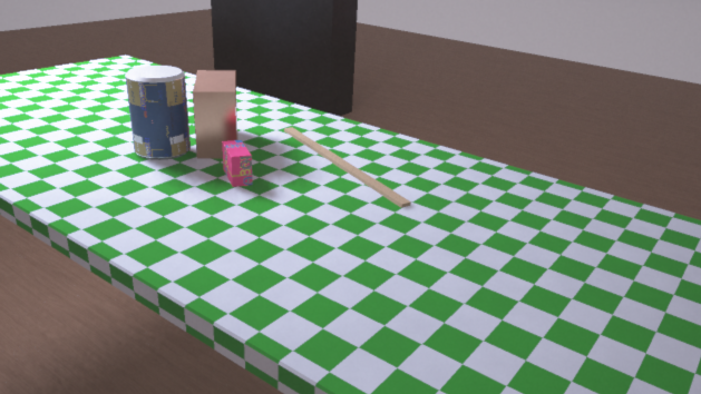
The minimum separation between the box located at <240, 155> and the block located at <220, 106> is 3.7 cm.
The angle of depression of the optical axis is 25°.
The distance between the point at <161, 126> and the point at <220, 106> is 7.9 cm.
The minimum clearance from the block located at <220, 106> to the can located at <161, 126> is 1.0 cm.
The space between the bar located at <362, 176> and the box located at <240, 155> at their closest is 11.6 cm.
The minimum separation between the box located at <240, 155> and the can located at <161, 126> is 7.2 cm.
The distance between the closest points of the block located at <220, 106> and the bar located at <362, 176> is 7.0 cm.
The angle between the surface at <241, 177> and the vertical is 0°.
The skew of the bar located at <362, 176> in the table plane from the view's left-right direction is 57°.
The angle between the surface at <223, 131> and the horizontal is 90°.
